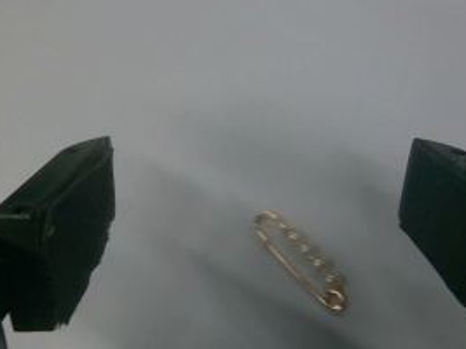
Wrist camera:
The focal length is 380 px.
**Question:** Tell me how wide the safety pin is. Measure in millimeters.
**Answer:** ~12 mm

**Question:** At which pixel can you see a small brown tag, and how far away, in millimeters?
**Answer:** No small brown tag visible

